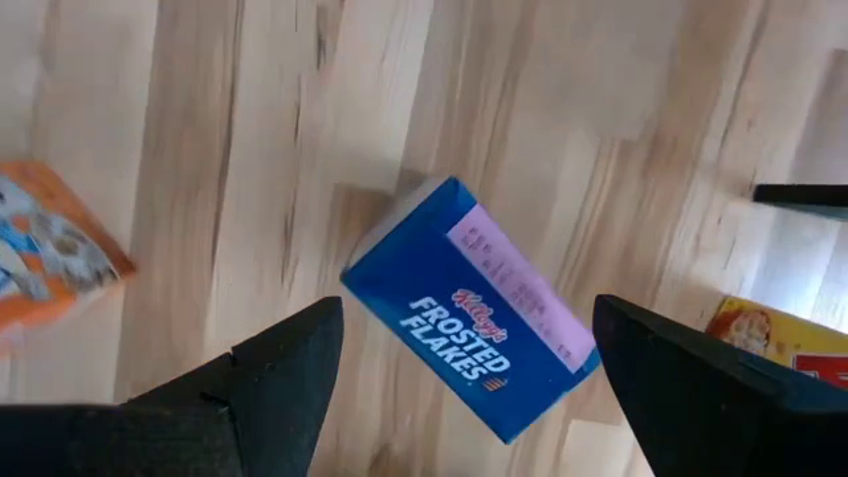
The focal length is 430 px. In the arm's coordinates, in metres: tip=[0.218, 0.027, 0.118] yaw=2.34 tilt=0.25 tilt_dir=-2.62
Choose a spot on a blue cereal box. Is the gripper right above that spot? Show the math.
Blue cereal box: at (440, 276)
Spot straight below the gripper: (470, 305)
Gap right in the image ≈ -0.008 m
Gap up in the image ≈ 0.008 m
Image right, in the arm's axes = (cos(yaw), sin(yaw)) = (cos(2.34), sin(2.34)) = (-0.696, 0.718)
Image up, in the arm's axes = (-sin(yaw), cos(yaw)) = (-0.718, -0.696)
Move = gap right · image right + gap up · image up = -0.008 · (-0.696, 0.718) + 0.008 · (-0.718, -0.696) = (0.000, -0.011) m
Goal = tip + move = (0.218, 0.027) + (0.000, -0.011) = (0.218, 0.016) m
Length of the move = √(0.000² + (-0.011)²) = 0.011 m
Lined up (within 0.02 m)? 0.011 < 0.02, so yes
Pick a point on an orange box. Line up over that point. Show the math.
Orange box: at (62, 260)
Spot straight below the gripper: (470, 305)
Gap right in the image ≈ -0.170 m
Gap up in the image ≈ -0.001 m
Image right, in the arm's axes = (cos(yaw), sin(yaw)) = (cos(2.34), sin(2.34)) = (-0.696, 0.718)
Image up, in the arm's axes = (-sin(yaw), cos(yaw)) = (-0.718, -0.696)
Move = gap right · image right + gap up · image up = -0.170 · (-0.696, 0.718) + (-0.001) · (-0.718, -0.696) = (0.119, -0.121) m
Goal = tip + move = (0.218, 0.027) + (0.119, -0.121) = (0.337, -0.094) m
Length of the move = √(0.119² + (-0.121)²) = 0.170 m
Already lined up (within 0.02 m)? 0.170 ≥ 0.02, so no
